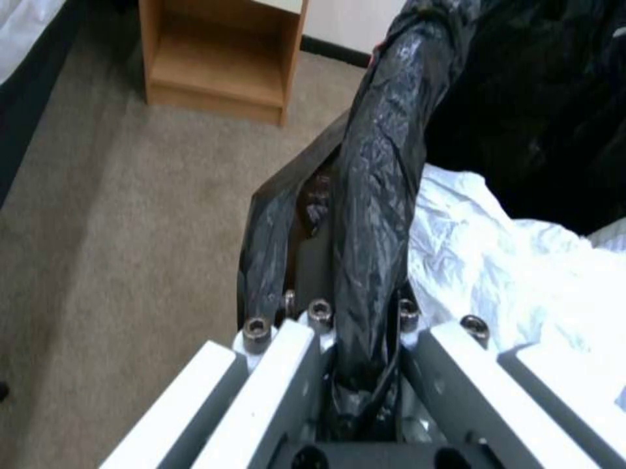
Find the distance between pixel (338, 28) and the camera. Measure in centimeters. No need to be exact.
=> 122 centimeters.
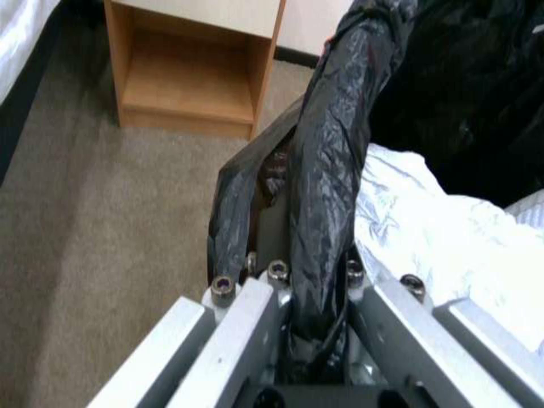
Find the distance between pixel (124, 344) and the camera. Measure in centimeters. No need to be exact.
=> 54 centimeters.
